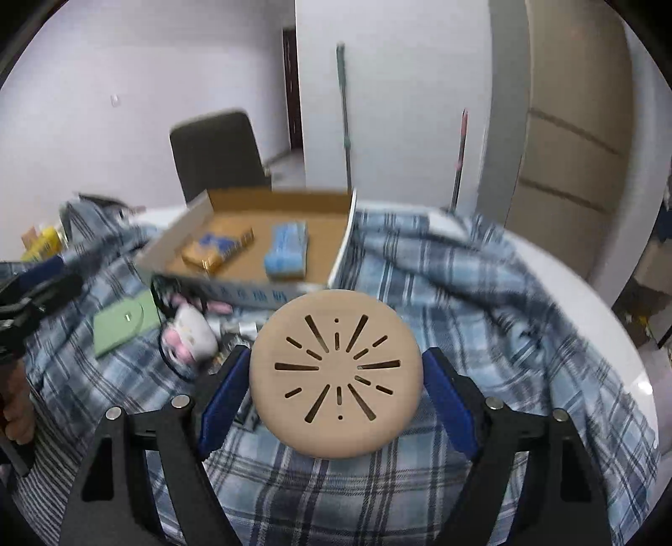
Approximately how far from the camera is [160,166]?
1590mm

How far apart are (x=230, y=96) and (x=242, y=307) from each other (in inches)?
117.49

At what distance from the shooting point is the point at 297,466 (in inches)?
5.22

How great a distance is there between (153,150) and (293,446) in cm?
224.2

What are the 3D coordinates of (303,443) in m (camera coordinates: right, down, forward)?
(-0.012, 0.065, 0.088)

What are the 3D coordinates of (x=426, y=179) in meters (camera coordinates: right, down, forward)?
(0.480, -0.529, 1.221)

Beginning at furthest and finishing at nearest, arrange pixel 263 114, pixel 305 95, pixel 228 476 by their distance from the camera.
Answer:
pixel 263 114 → pixel 305 95 → pixel 228 476

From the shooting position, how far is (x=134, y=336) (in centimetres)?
21.1

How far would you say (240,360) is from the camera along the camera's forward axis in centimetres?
10.0

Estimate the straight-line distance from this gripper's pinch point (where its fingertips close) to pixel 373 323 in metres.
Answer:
0.026

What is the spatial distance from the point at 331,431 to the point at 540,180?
38.43 inches

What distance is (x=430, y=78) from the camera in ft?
2.861

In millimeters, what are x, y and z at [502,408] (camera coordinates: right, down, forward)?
(55, 42, 64)

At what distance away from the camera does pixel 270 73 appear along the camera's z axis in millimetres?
2693

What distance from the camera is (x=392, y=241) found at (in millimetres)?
294

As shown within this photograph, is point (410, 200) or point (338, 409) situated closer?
point (338, 409)

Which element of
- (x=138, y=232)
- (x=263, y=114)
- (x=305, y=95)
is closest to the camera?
(x=138, y=232)

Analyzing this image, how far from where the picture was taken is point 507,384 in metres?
0.150

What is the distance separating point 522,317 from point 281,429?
202 millimetres

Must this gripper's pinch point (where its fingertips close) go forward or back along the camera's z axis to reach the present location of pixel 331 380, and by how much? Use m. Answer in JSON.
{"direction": "back", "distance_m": 0.025}

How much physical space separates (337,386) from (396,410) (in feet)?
0.089

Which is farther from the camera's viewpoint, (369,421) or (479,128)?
(479,128)

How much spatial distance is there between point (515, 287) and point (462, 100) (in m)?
1.209

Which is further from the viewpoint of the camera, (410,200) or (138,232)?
(410,200)

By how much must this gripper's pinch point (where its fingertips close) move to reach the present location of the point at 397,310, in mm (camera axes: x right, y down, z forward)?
(56, -9, 103)

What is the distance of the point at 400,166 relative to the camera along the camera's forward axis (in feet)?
3.992

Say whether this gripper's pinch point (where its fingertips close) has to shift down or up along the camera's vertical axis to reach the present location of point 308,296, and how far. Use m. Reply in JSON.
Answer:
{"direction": "up", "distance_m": 0.029}
